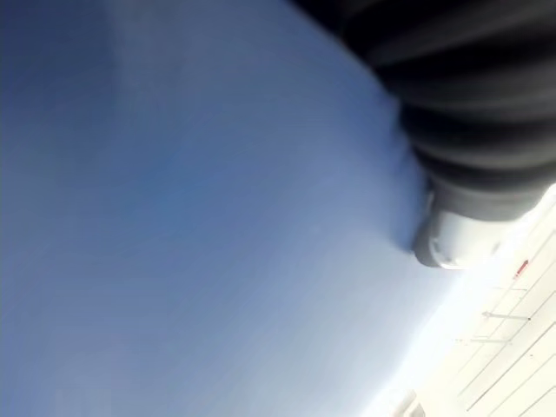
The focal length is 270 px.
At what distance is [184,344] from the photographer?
0.094 meters

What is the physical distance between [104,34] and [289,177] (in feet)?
0.182

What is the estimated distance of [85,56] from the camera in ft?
0.202

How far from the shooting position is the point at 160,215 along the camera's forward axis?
0.078 metres

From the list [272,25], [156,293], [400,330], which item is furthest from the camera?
[400,330]

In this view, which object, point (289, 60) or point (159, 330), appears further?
point (159, 330)

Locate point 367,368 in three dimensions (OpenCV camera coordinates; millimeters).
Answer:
(37, 64, 120)

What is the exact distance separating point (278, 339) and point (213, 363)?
26 mm

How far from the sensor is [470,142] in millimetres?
61

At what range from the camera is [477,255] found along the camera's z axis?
9.0 cm

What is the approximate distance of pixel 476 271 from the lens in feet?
0.336

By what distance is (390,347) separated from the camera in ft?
0.392

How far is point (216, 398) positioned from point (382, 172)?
106 mm

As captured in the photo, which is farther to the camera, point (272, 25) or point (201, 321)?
point (201, 321)

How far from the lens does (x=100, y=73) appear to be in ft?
0.209

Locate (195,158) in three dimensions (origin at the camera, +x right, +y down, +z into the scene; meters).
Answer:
(-0.024, -0.018, 0.075)

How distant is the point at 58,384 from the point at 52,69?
0.099m

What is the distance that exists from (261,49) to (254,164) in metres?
0.028

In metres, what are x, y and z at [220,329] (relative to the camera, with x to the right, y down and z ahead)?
(-0.022, 0.037, 0.096)

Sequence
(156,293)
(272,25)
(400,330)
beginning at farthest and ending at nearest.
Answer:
(400,330)
(156,293)
(272,25)

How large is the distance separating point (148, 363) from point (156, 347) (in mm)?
16

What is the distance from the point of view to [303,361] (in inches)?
4.31
